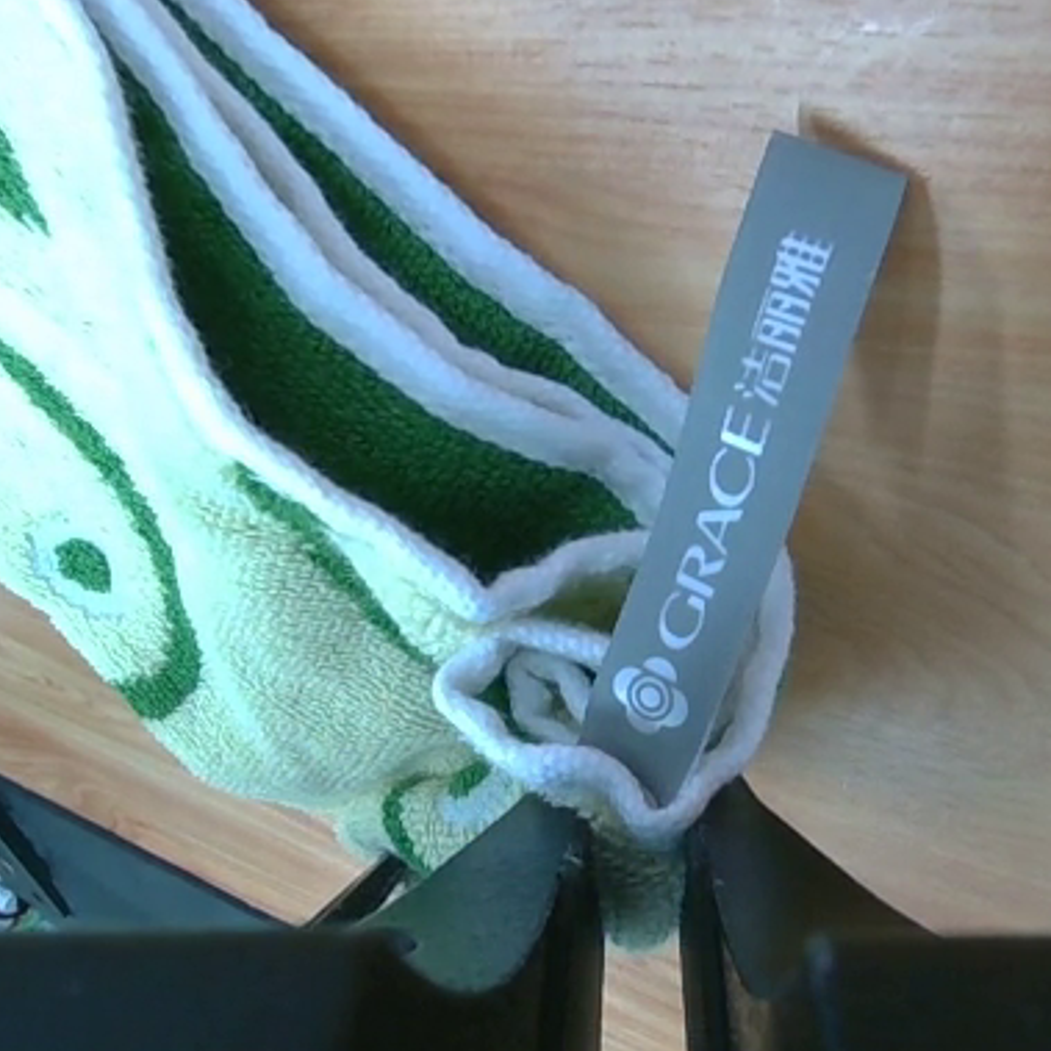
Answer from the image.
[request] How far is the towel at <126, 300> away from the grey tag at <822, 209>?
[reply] 85 millimetres
